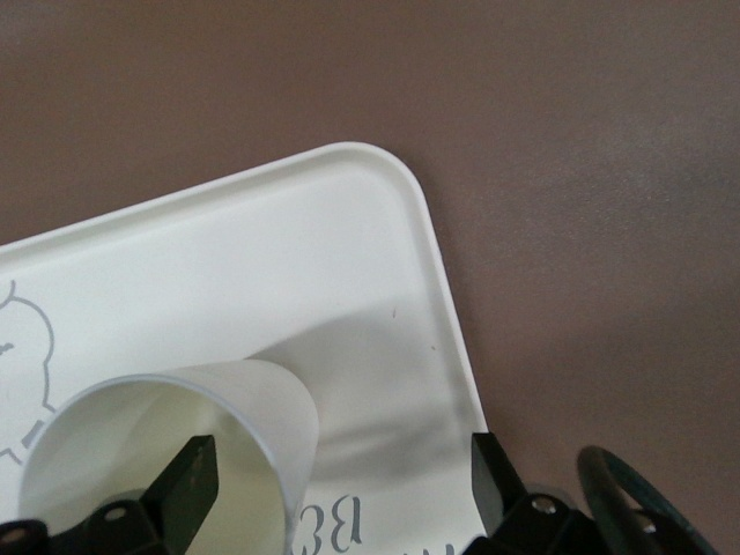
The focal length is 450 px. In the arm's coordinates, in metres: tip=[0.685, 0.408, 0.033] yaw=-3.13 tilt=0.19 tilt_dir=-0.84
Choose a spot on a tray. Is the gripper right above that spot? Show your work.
Tray: pixel (346, 230)
Spot straight below the gripper: (356, 417)
Offset right in the image ≈ -0.003 m
Offset up in the image ≈ 0.082 m
Image right, in the arm's axes = (cos(yaw), sin(yaw)) = (cos(-3.13), sin(-3.13)) = (-1.000, -0.012)
Image up, in the arm's axes = (-sin(yaw), cos(yaw)) = (0.012, -1.000)
Move = offset right · image right + offset up · image up = -0.003 · (-1.000, -0.012) + 0.082 · (0.012, -1.000) = (0.004, -0.082) m
Target = tip + move = (0.685, 0.408) + (0.004, -0.082) = (0.689, 0.326) m
Length of the move = √(0.004² + (-0.082)²) = 0.082 m
Lined up (within 0.02 m)? 0.082 ≥ 0.02, so no
